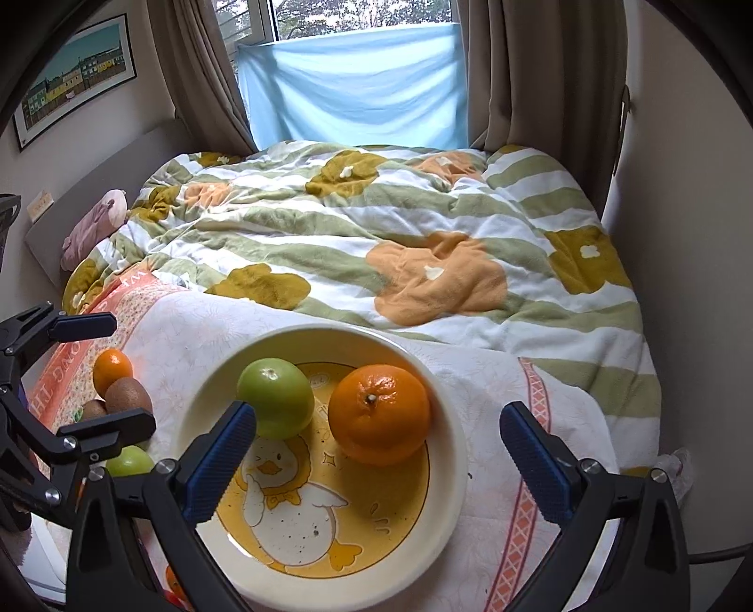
the cloth at (393, 85) distance from viewpoint (millimetres)	943
the green apple at (281, 396) distance from viewpoint (millimetres)	158
the bowl distance from viewpoint (millimetres)	141
the small orange mandarin at (380, 408) distance from viewpoint (millimetres)	144
the small orange mandarin at (380, 408) aperture needed (millimetres)	57
Distance (the green apple at (281, 396), the small orange mandarin at (380, 408)) (millimetres)	59
